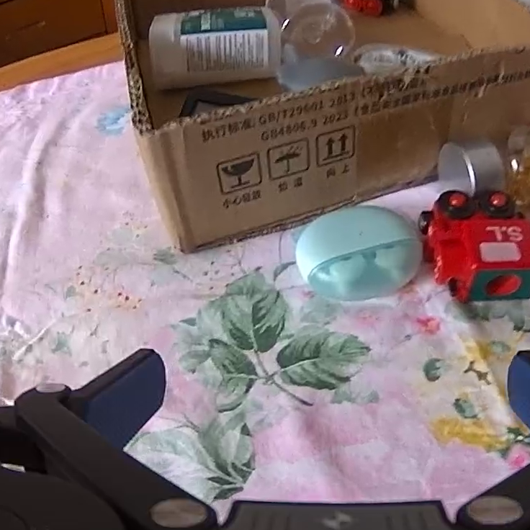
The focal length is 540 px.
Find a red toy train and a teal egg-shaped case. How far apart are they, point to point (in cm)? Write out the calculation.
Red toy train: at (480, 246), depth: about 23.9 cm
Teal egg-shaped case: at (356, 253), depth: about 24.5 cm
Offset across the image: about 5.7 cm
Depth offset = 24.5 - 23.9 = 0.6 cm
Straight-line distance = sqrt(offset across the image^2 + depth offset^2) = sqrt(5.7^2 + 0.6^2) = 5.7 cm
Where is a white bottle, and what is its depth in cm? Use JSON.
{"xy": [228, 45], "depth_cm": 31.9}
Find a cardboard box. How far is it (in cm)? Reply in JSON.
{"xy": [236, 171], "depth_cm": 24.2}
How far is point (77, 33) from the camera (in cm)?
103.4
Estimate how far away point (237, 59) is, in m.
0.325
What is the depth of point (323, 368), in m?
0.226
